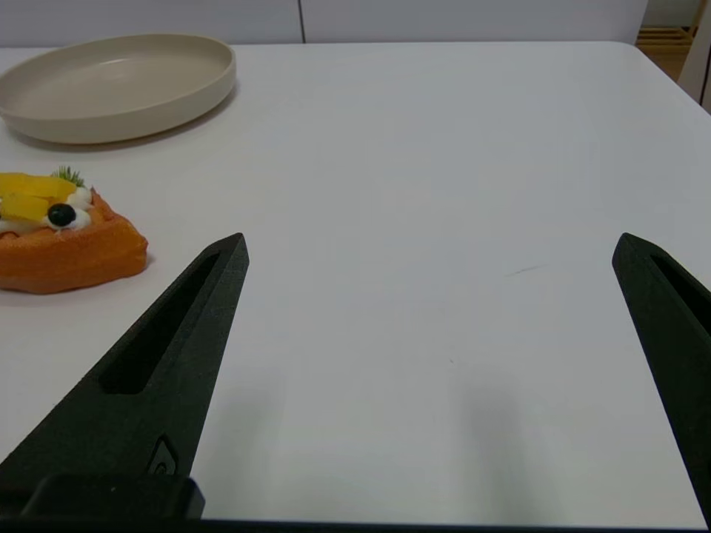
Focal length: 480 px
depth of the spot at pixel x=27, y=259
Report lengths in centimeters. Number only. 24.3
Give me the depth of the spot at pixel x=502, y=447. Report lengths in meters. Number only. 0.173
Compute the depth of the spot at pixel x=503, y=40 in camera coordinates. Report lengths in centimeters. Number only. 57.0
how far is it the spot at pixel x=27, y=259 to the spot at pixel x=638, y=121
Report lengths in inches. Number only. 17.5
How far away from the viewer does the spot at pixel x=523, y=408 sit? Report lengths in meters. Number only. 0.186
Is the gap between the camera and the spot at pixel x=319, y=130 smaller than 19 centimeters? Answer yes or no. No.
